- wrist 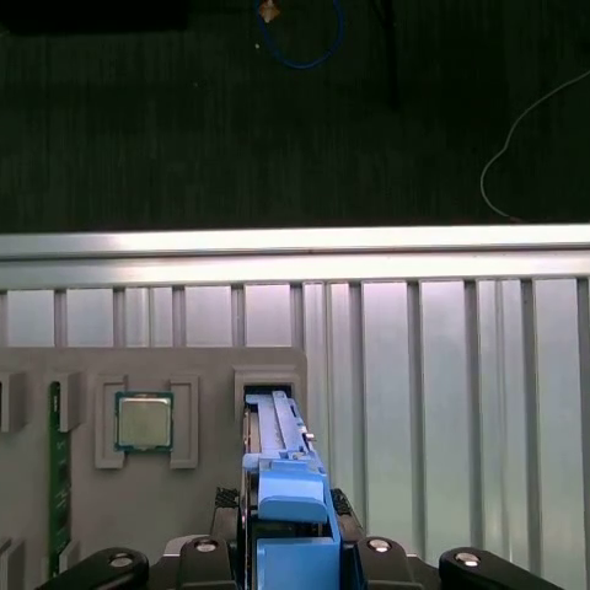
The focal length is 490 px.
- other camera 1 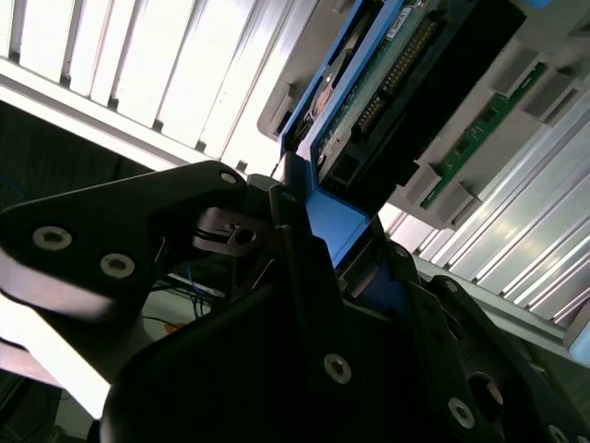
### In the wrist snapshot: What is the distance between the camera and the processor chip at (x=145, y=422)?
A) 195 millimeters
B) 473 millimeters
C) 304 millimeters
C

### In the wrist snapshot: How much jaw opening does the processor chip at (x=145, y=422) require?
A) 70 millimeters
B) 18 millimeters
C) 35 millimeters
C

